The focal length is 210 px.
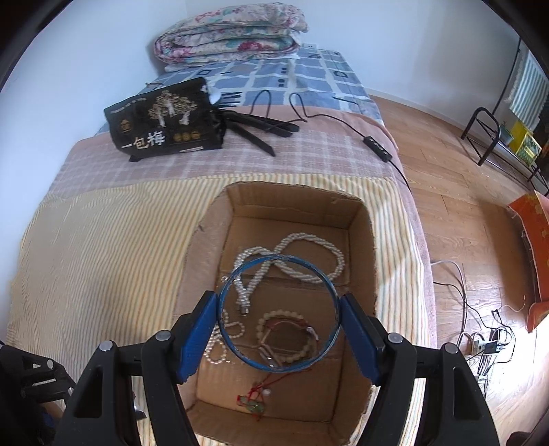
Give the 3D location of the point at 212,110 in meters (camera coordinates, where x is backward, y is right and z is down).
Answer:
(-0.291, -0.105, -0.212)

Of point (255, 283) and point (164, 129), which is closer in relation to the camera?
point (255, 283)

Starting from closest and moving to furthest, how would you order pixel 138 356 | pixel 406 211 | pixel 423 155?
pixel 138 356, pixel 406 211, pixel 423 155

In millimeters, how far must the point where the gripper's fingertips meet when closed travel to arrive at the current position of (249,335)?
108

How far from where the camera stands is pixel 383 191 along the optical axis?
0.975 ft

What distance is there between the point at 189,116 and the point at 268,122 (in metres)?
0.156

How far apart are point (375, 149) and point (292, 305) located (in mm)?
332

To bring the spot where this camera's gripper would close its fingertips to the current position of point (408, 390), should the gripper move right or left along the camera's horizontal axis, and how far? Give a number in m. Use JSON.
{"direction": "right", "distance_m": 0.041}

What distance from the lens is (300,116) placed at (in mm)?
407

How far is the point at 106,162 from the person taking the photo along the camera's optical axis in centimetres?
37.7

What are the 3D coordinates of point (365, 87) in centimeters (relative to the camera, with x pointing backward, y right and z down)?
(-114.8, 65.1, -110.5)

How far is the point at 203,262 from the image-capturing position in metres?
0.216

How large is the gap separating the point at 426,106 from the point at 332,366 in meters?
1.887

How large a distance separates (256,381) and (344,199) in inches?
8.60

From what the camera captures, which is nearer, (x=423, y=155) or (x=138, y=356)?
(x=138, y=356)

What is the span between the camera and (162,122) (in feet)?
0.978

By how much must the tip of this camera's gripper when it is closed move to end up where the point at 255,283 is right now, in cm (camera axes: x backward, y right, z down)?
(-10.0, -2.4, 1.2)

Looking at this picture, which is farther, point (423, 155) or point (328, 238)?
point (423, 155)

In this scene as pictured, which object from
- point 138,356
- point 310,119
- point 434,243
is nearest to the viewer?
point 138,356

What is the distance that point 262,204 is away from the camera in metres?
0.257

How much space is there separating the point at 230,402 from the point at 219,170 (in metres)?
0.334

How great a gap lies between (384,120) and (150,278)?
135.6 cm

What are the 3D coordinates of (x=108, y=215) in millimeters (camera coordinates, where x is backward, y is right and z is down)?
(-294, -305, -42)

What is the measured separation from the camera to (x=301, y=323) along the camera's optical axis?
212mm

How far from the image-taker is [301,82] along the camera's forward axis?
562 mm

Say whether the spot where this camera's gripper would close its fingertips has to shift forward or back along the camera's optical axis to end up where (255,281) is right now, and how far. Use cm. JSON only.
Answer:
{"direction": "forward", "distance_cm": 10.0}

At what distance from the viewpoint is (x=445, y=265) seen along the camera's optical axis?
583mm
